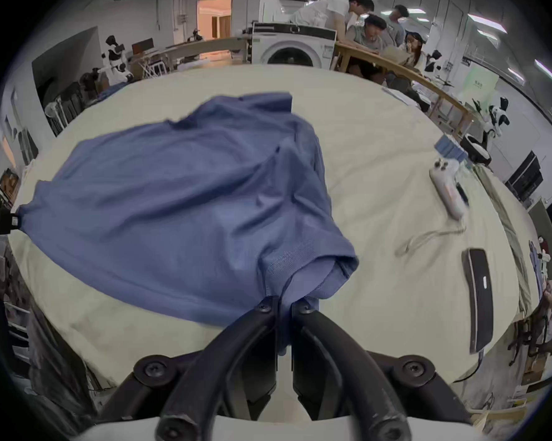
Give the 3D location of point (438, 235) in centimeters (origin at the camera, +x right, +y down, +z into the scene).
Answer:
(22.4, 2.1, 17.6)

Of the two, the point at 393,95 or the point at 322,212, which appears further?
the point at 393,95

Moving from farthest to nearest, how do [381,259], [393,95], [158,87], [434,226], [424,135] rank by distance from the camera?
1. [393,95]
2. [158,87]
3. [424,135]
4. [434,226]
5. [381,259]

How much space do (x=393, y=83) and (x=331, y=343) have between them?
2.410m

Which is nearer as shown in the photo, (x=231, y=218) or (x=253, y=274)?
(x=253, y=274)

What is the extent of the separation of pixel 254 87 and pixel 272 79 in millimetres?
126

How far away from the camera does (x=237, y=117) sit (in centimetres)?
31.6

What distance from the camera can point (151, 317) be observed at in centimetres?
11.8

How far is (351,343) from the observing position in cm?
9.1

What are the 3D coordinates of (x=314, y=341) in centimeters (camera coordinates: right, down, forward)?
(2.4, 7.7, 9.4)

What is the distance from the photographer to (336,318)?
129 millimetres

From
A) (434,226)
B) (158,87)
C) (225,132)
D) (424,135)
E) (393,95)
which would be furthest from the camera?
(393,95)

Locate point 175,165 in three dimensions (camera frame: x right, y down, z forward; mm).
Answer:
(-165, -89, 251)

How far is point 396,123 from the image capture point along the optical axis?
1.154 ft

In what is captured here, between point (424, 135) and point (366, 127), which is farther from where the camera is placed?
point (424, 135)

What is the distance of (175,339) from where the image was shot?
0.111m

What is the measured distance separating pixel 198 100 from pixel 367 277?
1.554 feet

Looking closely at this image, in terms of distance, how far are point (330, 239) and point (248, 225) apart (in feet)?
0.293

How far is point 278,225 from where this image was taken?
193 millimetres

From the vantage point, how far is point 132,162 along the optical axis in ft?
0.854

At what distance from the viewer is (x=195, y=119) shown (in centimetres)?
31.5

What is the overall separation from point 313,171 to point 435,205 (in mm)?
210

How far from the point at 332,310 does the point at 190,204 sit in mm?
205
